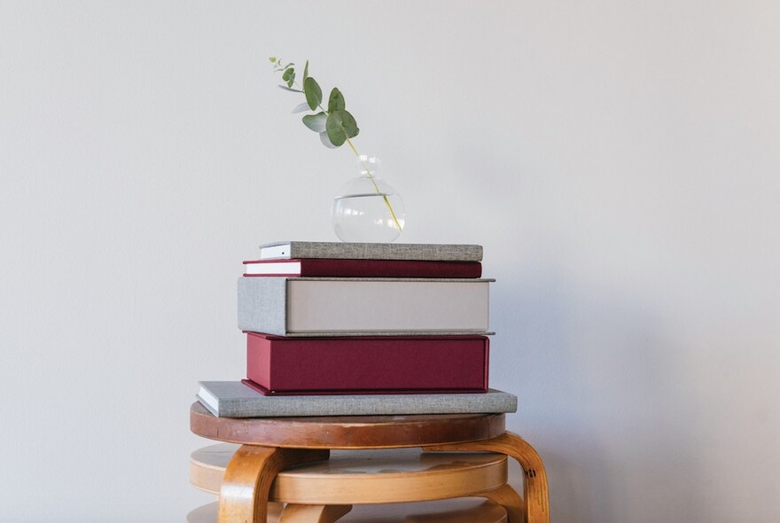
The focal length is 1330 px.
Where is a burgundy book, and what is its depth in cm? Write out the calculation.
Pixel: (367, 364)
Edge pixels: (246, 364), (486, 364)
Size in the image = 486 - 246 = 240 px
True size ≈ 25.1 cm
Depth = focal length × true size / size in the image = 1330 × 25.1 / 240 = 139.1 cm
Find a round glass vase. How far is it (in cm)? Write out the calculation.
Pixel: (368, 207)
Edge pixels: (366, 156), (369, 241)
Size in the image = √((369 - 366)² + (241 - 156)²) = 85 px
True size ≈ 9.9 cm
Depth = focal length × true size / size in the image = 1330 × 9.9 / 85 = 154.9 cm
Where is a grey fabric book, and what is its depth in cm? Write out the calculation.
Pixel: (346, 405)
Edge pixels: (197, 397), (516, 405)
Size in the image = √((516 - 197)² + (405 - 397)²) = 319 px
True size ≈ 32.4 cm
Depth = focal length × true size / size in the image = 1330 × 32.4 / 319 = 135.1 cm
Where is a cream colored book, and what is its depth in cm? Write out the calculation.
Pixel: (362, 307)
Edge pixels: (238, 305), (488, 307)
Size in the image = √((488 - 238)² + (307 - 305)²) = 250 px
True size ≈ 26.2 cm
Depth = focal length × true size / size in the image = 1330 × 26.2 / 250 = 139.4 cm
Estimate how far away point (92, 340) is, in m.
1.691
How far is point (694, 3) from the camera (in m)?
1.871
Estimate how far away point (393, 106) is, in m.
1.782
